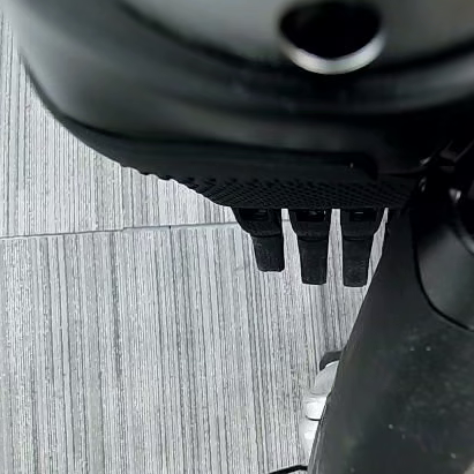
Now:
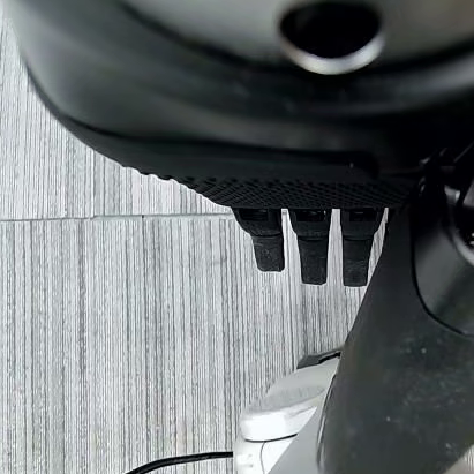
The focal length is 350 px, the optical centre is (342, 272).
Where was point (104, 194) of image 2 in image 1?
[132, 207]
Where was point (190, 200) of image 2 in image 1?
[214, 210]
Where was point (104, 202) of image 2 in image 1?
[133, 215]
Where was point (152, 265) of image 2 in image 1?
[181, 273]
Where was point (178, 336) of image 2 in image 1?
[207, 338]
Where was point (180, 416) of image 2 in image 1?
[213, 415]
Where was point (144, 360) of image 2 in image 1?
[177, 362]
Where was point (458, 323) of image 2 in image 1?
on the gripper
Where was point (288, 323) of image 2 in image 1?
[310, 322]
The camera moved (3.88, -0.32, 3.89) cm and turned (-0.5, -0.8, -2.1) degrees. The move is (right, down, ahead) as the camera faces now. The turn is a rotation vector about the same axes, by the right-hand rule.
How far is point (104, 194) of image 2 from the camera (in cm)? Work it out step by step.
In image 1: (132, 207)
Lens distortion: small
With the camera's turn undone = (132, 207) rotated by (0.5, 0.8, 2.1) degrees = (141, 197)
Disparity in x = 141 − 104 = 37 px
Pixels from centre = 141 − 342 = -201 px
Depth = (focal length × move right − pixels from centre × move ahead) ÷ disparity = (350 × 3.88 − (-201) × 3.89) ÷ 37 = (1358 − (-781.89)) ÷ 37 = 2139.89 ÷ 37 = 57.8 cm
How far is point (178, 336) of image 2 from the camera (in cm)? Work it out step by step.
In image 1: (207, 338)
Lens distortion: small
With the camera's turn undone = (207, 338) rotated by (0.5, 0.8, 2.1) degrees = (211, 330)
Disparity in x = 211 − 178 = 33 px
Pixels from centre = 211 − 342 = -131 px
Depth = (focal length × move right − pixels from centre × move ahead) ÷ disparity = (350 × 3.88 − (-131) × 3.89) ÷ 33 = (1358 − (-509.59)) ÷ 33 = 1867.59 ÷ 33 = 56.6 cm
